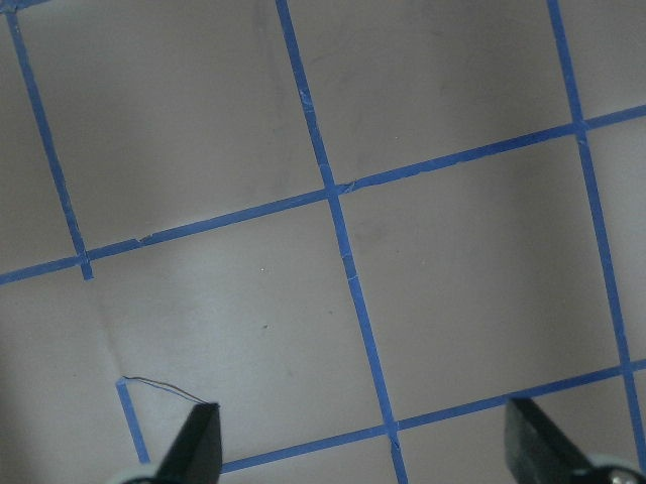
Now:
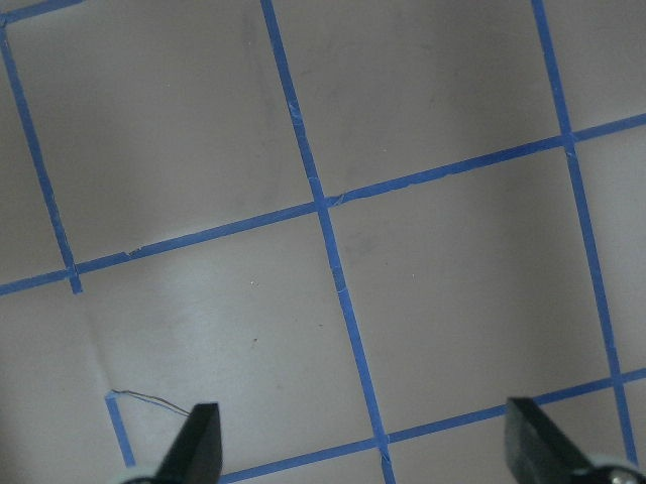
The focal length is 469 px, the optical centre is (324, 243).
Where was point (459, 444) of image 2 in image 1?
[468, 431]
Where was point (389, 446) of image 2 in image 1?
[398, 433]
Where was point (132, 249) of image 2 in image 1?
[143, 236]
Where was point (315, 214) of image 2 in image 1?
[325, 201]
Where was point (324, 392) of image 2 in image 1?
[334, 379]
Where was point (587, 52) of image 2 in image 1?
[600, 40]
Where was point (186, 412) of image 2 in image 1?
[196, 399]
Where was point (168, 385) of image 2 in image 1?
[178, 372]
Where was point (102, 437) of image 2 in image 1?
[113, 423]
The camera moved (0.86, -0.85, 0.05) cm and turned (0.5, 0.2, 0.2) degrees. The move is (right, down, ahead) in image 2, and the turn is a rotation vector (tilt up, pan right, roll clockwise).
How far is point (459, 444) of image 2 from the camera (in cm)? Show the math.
In image 1: (468, 431)
Lens distortion: small
Corrected for the turn = (468, 431) rotated by (-0.5, -0.2, -0.2) degrees = (467, 435)
Disparity in y = 435 - 444 = -9 px, too small to triangulate
Estimated depth ≈ 46.5 cm
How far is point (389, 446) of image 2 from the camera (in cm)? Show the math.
In image 1: (398, 433)
Lens distortion: small
Corrected for the turn = (398, 433) rotated by (-0.5, -0.2, -0.2) degrees = (397, 437)
Disparity in y = 437 - 446 = -9 px, too small to triangulate
Estimated depth ≈ 46.5 cm
